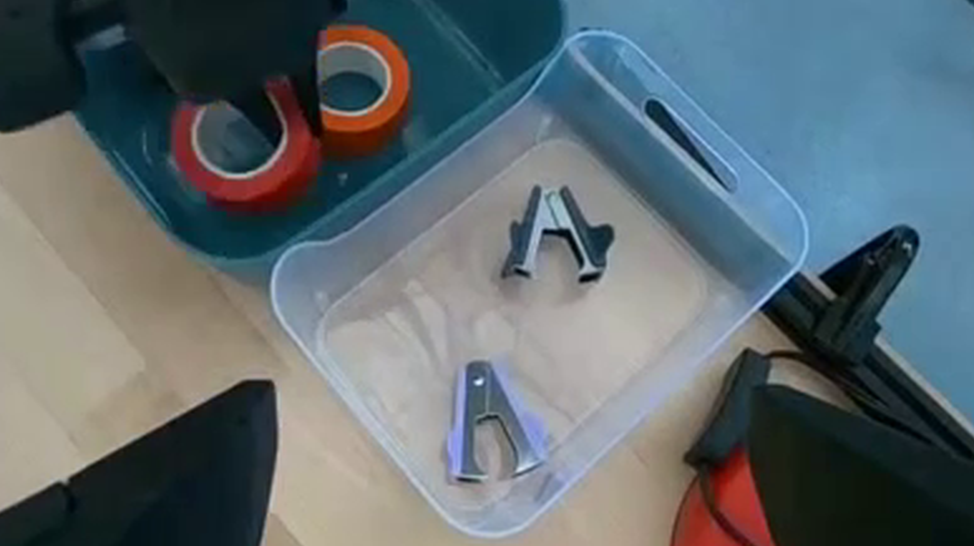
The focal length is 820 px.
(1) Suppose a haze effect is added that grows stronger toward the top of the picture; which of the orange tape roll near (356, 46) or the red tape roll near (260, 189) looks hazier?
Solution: The orange tape roll.
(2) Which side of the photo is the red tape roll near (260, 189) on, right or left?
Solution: Left.
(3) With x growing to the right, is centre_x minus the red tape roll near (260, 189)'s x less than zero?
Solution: No.
